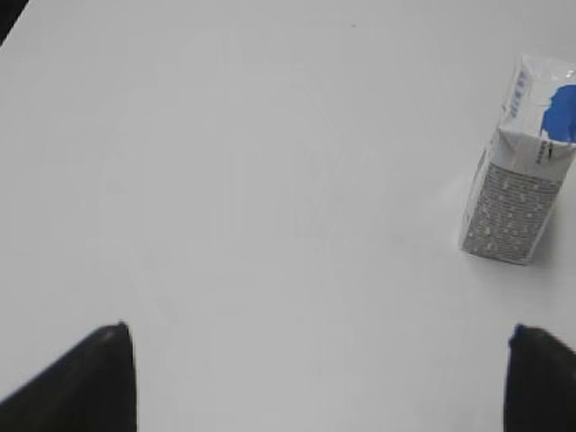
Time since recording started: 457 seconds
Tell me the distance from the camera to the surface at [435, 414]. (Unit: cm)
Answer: 34.8
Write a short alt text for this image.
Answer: Small carton on a white surface
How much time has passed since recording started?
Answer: 457 seconds have passed since recording started.
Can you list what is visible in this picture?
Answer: A small carton with a blue patch stands on a white surface, with two dark gripper fingers at the bottom corners.
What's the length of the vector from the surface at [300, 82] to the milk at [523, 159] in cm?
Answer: 21.9
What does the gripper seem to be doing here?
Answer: Possibly reaching for an item
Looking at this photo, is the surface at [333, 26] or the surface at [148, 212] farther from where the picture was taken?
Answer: surface at [333, 26]
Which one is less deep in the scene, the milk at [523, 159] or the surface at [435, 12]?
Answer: milk at [523, 159]
